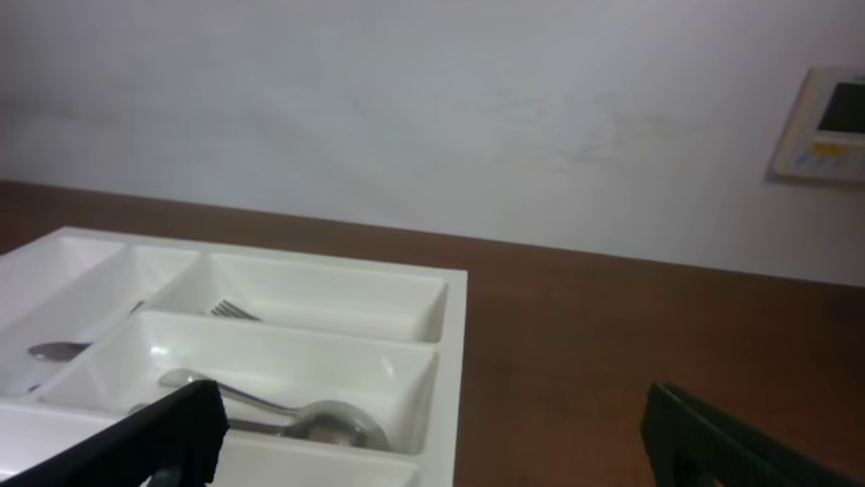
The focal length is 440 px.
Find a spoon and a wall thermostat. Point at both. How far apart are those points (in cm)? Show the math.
Spoon: pixel (331, 421), depth ≈ 31.0 cm
Wall thermostat: pixel (821, 148), depth ≈ 51.6 cm
Difference across the image ≈ 58.6 cm
Depth difference = 51.6 − 31.0 = 20.6 cm
Distance = √(difference across the image² + depth difference²) = √(58.6² + 20.6²) = 62.1 cm
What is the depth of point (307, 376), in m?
0.34
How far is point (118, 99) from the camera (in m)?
0.63
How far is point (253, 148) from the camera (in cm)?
63.4
